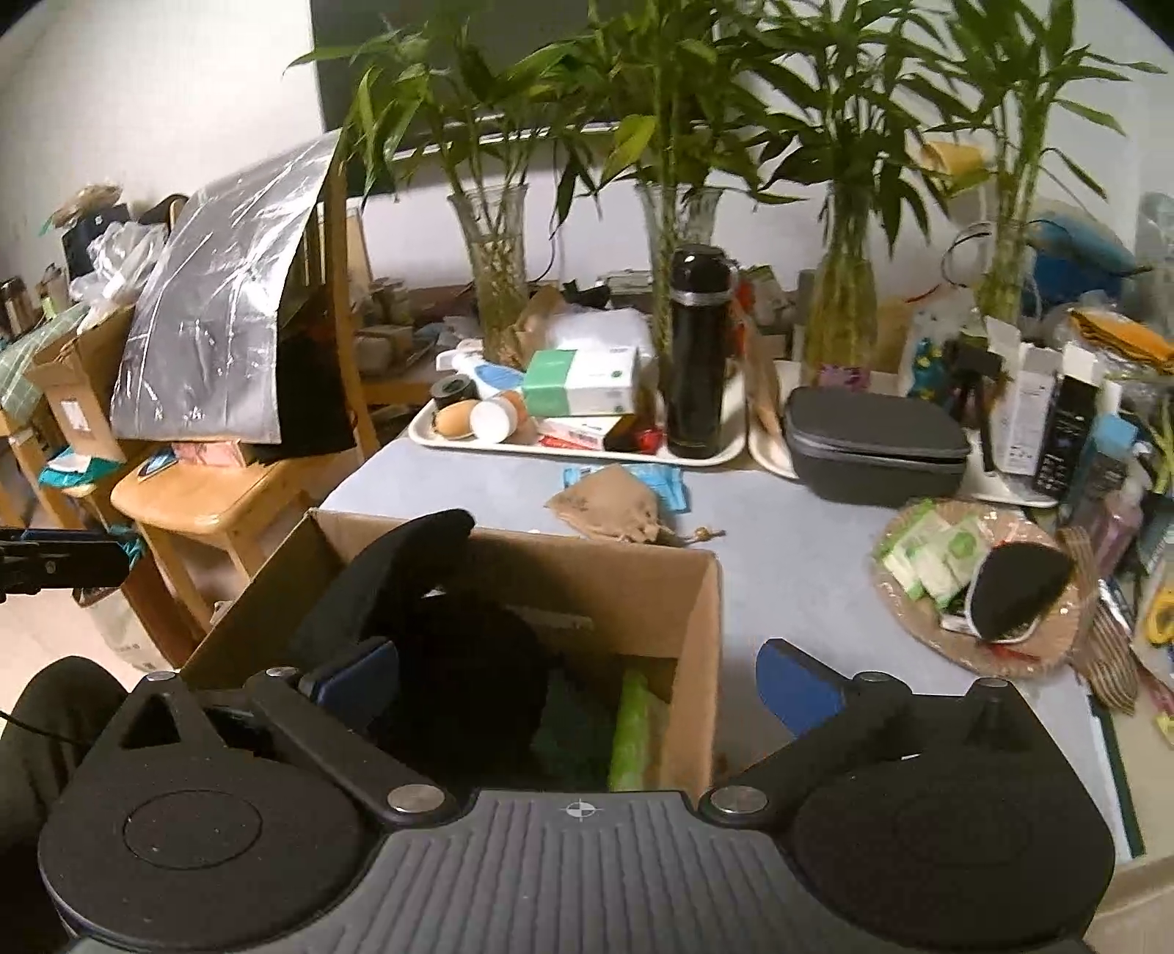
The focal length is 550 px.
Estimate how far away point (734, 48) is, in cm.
44.4
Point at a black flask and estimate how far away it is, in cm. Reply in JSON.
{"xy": [703, 273], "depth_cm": 48.8}
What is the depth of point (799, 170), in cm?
50.4
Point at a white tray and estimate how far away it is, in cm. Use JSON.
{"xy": [523, 442], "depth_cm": 67.1}
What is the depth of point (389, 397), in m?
1.075
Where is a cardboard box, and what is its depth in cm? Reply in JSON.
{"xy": [613, 607], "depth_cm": 30.6}
